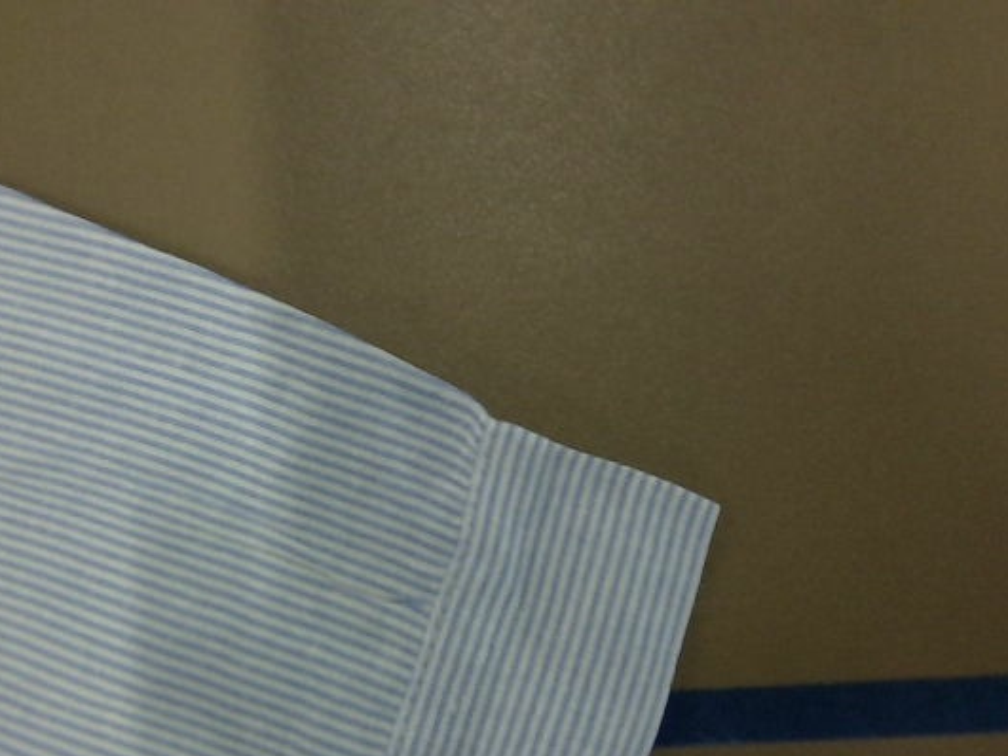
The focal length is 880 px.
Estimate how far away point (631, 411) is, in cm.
16.1
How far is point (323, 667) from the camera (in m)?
0.159
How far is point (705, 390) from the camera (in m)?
0.160
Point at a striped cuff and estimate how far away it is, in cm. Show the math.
Position in the image: (532, 711)
Endpoints: (421, 662), (655, 732)
Size in the image = sqrt((655 - 421)^2 + (732 - 662)^2) = 244 px
Actual size ≈ 4.3 cm
Depth = focal length * actual size / size in the image = 880 * 4.3 / 244 = 15.5 cm
